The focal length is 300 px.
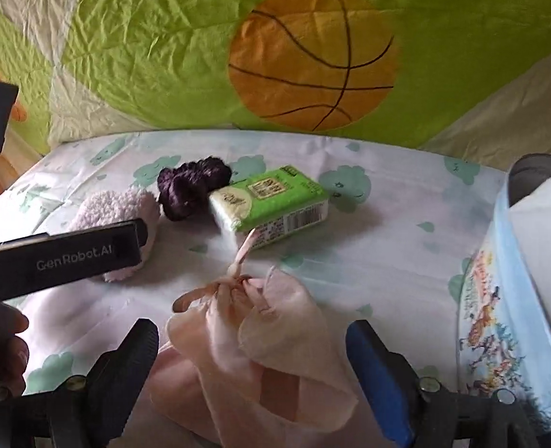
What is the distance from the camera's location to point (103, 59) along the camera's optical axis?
25.2 centimetres

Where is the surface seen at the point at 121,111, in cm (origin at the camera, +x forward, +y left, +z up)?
(31.7, 19.0, 14.7)

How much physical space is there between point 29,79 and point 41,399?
478 mm

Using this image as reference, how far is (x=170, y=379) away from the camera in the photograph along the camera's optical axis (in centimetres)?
12.1

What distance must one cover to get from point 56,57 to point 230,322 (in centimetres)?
39.2

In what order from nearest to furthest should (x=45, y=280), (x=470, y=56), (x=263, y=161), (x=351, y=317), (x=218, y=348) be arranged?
(x=45, y=280)
(x=218, y=348)
(x=351, y=317)
(x=470, y=56)
(x=263, y=161)

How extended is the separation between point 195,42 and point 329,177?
0.17 m

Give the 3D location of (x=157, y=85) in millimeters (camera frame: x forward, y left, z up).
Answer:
(269, 121, 150)

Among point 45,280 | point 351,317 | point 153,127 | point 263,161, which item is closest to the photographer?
point 45,280

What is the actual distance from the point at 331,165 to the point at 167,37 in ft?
0.65

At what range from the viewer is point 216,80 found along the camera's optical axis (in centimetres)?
25.4

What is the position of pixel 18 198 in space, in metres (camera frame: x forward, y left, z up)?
(0.291, 0.353, 0.044)

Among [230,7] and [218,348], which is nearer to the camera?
[218,348]

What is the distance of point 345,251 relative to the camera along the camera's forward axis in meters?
0.18

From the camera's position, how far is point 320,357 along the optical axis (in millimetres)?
111

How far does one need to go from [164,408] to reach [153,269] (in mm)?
94

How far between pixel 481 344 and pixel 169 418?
0.486ft

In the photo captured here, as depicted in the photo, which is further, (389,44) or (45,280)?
(389,44)

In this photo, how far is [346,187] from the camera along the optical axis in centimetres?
23.5

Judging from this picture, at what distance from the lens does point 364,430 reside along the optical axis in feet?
0.33

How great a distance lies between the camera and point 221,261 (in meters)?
0.18

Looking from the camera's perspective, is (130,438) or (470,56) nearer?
(130,438)

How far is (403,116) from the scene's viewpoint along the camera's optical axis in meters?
0.25
